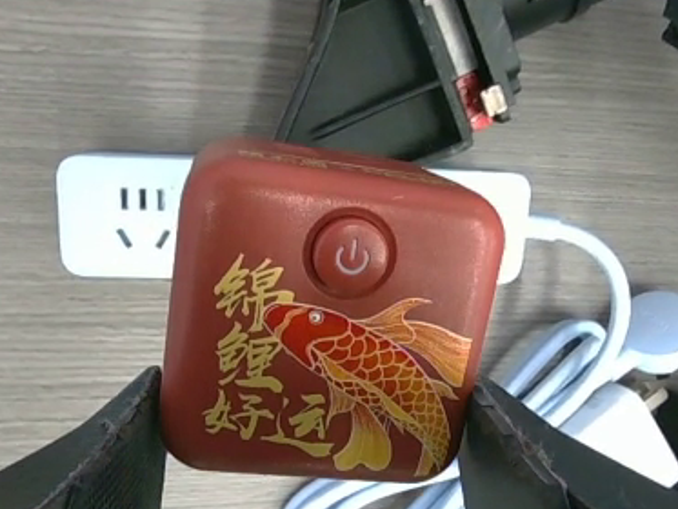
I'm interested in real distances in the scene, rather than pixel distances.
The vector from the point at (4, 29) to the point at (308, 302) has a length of 21.8 centimetres.
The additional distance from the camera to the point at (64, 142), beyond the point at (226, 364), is 16.1 centimetres.
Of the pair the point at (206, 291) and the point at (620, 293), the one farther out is the point at (620, 293).
